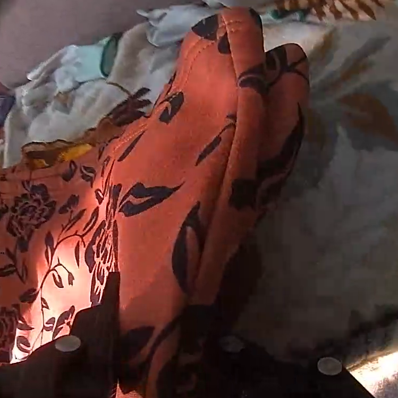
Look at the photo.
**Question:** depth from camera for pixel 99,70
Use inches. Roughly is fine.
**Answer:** About 15 inches

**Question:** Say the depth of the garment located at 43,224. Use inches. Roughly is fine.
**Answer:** About 10 inches

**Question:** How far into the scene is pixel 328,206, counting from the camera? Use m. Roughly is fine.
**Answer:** About 0.21 meters

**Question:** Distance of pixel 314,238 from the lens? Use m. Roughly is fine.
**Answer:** About 0.21 meters

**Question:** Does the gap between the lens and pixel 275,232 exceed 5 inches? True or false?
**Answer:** True

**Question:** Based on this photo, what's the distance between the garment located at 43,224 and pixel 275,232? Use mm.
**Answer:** About 181 millimeters

